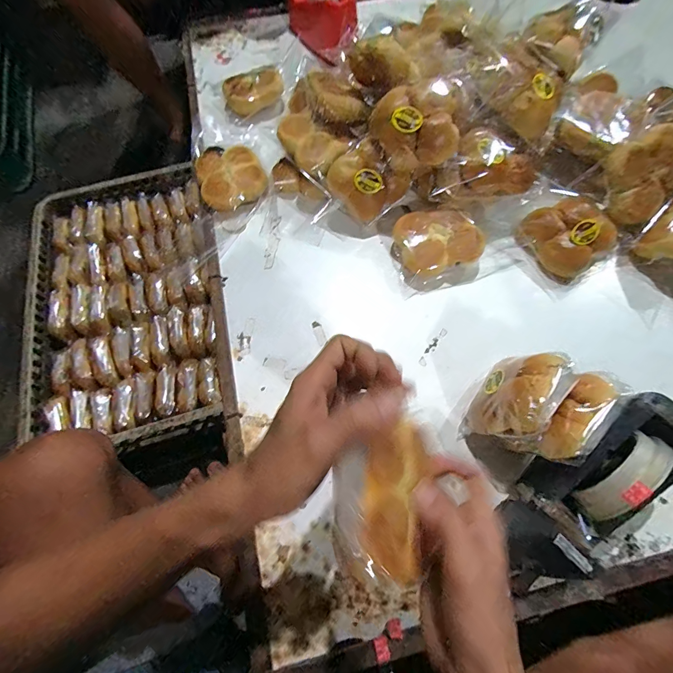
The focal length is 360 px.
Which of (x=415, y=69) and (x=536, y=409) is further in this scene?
(x=415, y=69)

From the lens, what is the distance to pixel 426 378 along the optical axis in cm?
47.0

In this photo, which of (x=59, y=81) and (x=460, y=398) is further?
(x=59, y=81)

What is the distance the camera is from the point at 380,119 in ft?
1.585

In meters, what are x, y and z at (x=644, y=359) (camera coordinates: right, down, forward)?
(0.403, 0.031, 0.467)

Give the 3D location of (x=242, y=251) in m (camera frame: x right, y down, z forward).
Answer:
(-0.146, -0.132, 0.557)

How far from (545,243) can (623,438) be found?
293mm

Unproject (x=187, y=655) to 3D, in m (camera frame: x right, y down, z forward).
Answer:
(-0.140, 0.300, 0.337)

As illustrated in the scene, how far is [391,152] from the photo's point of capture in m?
0.489

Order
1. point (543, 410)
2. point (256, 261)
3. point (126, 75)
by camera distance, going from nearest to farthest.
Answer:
1. point (543, 410)
2. point (256, 261)
3. point (126, 75)

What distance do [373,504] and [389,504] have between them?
15mm

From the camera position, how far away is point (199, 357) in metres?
0.677

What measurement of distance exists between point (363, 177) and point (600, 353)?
0.399 metres

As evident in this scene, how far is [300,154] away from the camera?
53.4 centimetres

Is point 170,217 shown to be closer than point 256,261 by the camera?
No

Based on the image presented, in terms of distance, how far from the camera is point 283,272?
0.542 metres

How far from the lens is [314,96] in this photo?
52.6 cm

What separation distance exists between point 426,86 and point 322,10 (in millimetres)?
422

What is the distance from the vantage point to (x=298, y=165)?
1.768 feet

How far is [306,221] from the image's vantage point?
57.0cm

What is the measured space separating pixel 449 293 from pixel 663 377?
11.23 inches

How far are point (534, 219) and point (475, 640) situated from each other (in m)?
0.507

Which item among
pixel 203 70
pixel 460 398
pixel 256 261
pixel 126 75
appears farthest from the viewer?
pixel 126 75
